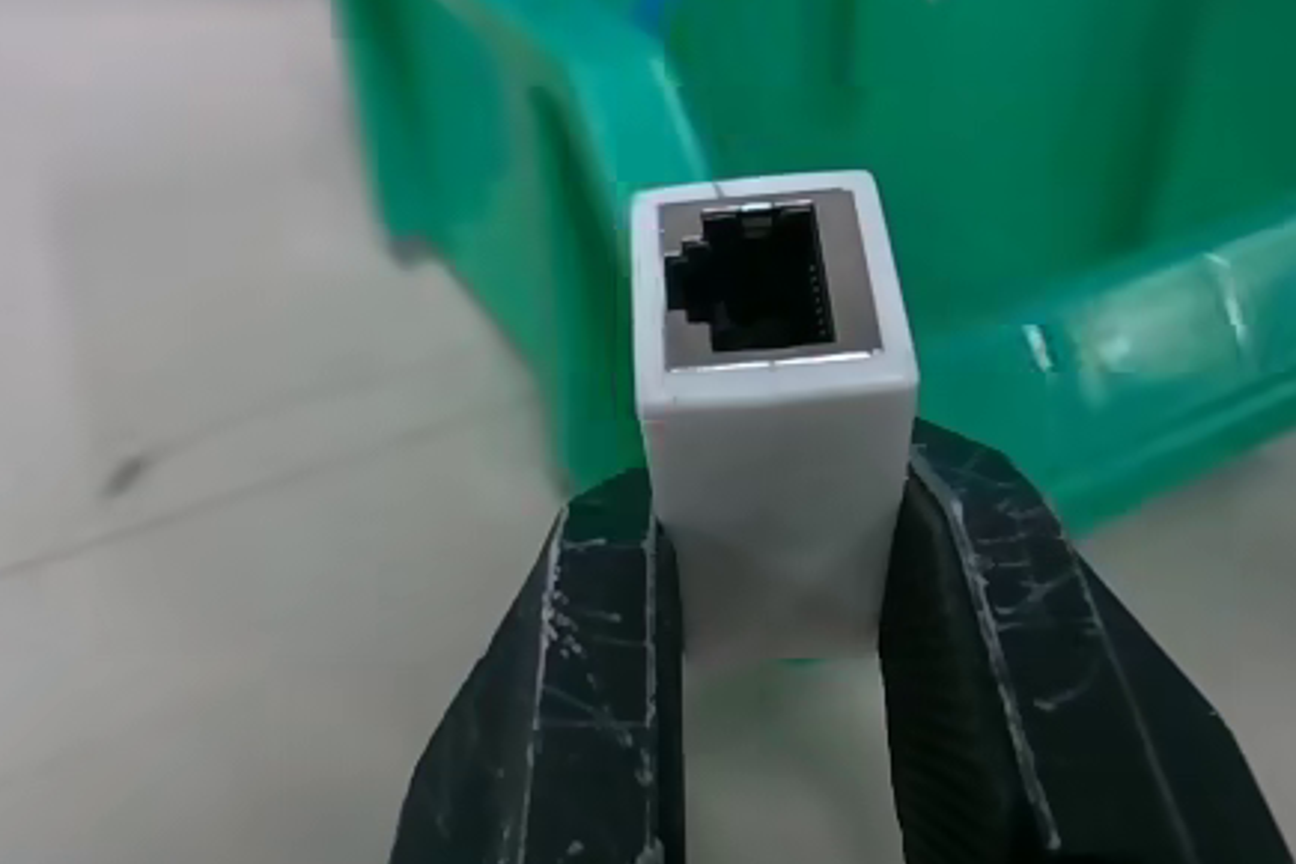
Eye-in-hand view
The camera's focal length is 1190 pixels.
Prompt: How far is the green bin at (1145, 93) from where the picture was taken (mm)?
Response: 185

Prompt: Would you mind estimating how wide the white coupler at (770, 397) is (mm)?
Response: 18

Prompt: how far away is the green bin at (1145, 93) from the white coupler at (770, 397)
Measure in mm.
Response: 139

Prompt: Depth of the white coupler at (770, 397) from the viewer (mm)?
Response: 76

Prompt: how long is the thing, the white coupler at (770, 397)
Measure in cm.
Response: 3.6

